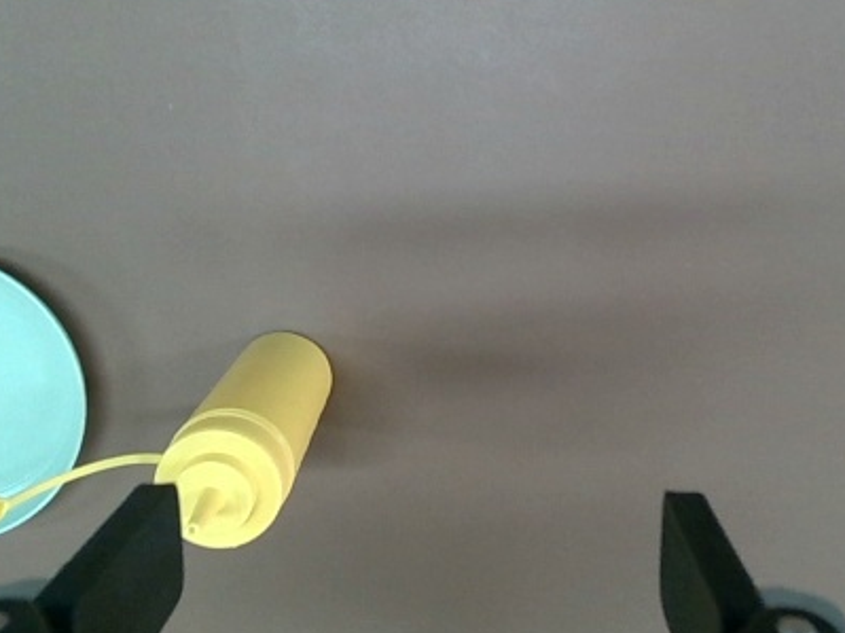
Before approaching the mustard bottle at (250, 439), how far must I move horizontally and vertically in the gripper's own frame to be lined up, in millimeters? It's 99 millimeters left and 76 millimeters down in the gripper's frame.
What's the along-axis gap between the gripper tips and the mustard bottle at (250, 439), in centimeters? Something like 22 centimeters.
